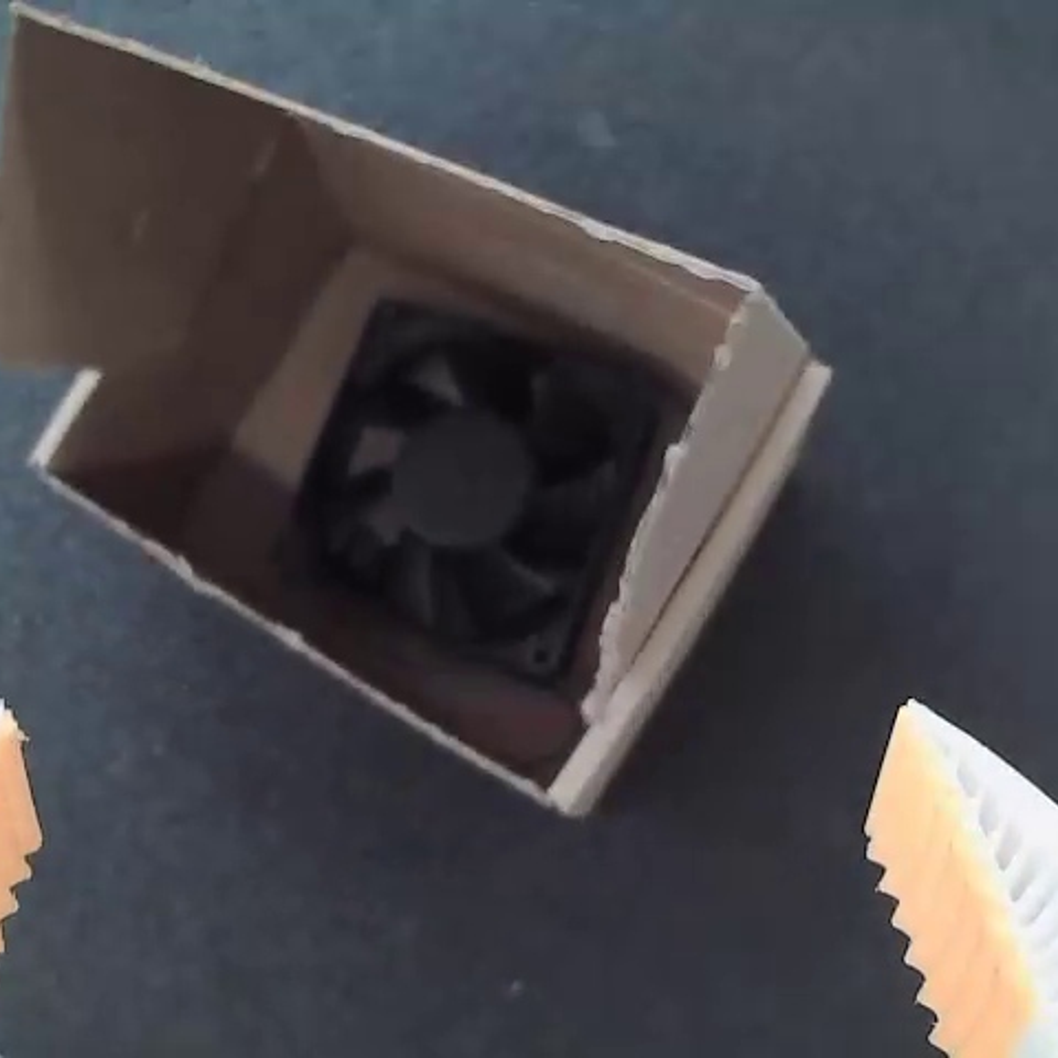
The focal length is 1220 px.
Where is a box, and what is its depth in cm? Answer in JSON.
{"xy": [195, 236], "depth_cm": 32.9}
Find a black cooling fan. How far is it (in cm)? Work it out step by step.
Position in the image: (470, 483)
Edges: (324, 427), (613, 536)
Apparent span = √((613 − 324)² + (536 − 427)²) = 309 px
Real span ≈ 9.4 cm
Depth = focal length × real span ÷ apparent span = 1220 × 9.4 ÷ 309 = 37.1 cm
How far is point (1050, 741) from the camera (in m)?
0.338
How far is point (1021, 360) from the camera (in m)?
0.364
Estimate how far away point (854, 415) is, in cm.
37.1
